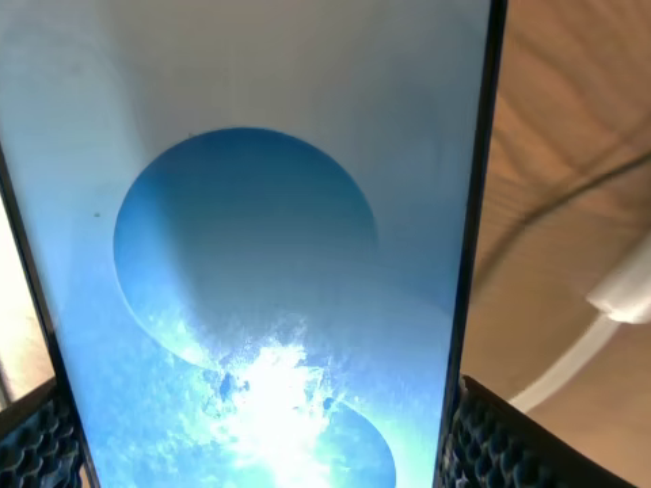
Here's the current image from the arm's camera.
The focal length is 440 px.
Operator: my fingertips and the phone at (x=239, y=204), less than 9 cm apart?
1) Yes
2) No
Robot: 1
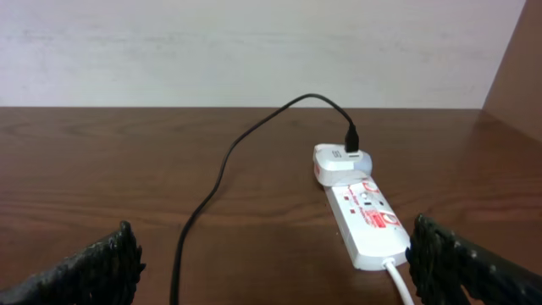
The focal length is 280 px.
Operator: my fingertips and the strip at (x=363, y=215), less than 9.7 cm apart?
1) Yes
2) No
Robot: 2
